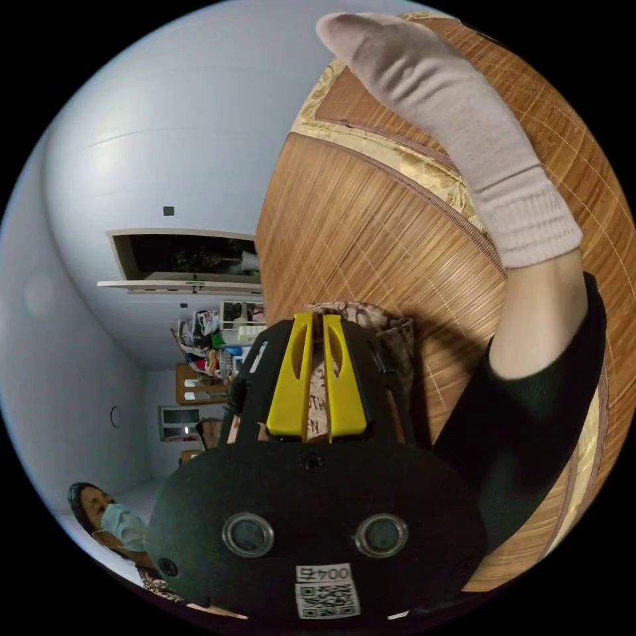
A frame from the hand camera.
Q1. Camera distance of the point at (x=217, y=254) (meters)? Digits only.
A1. 2.996

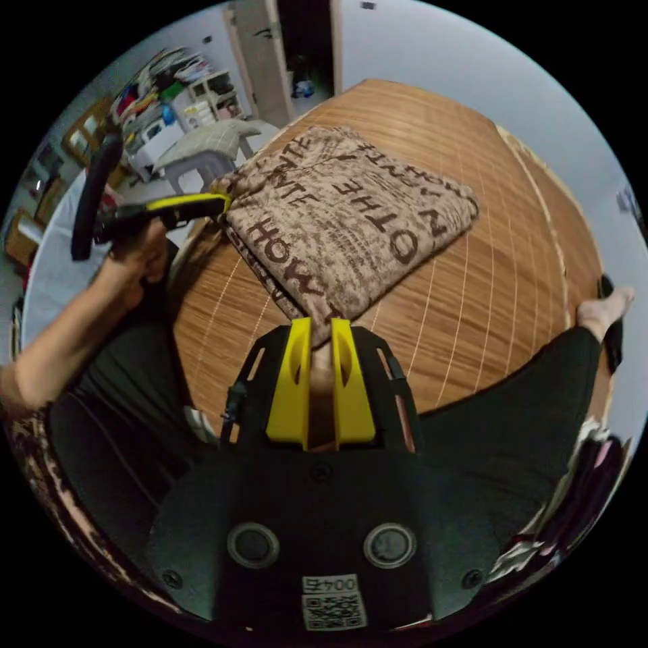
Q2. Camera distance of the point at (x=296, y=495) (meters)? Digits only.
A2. 0.039

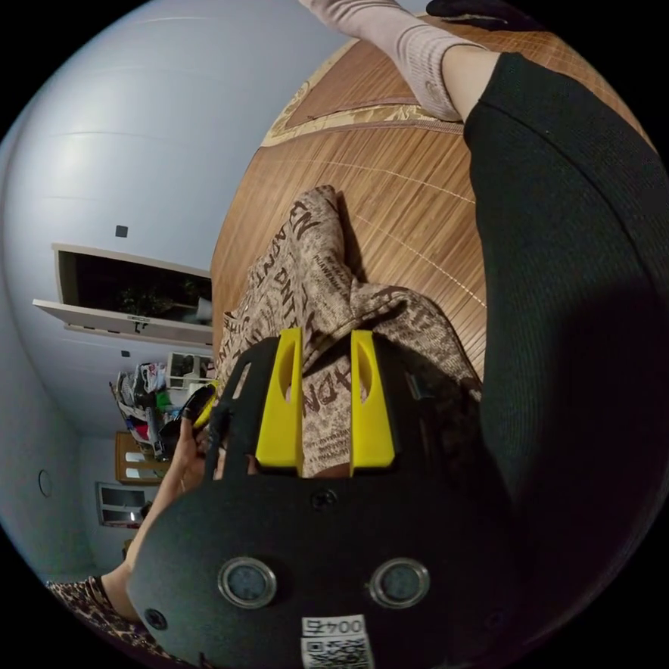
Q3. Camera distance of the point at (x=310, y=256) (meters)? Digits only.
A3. 0.200

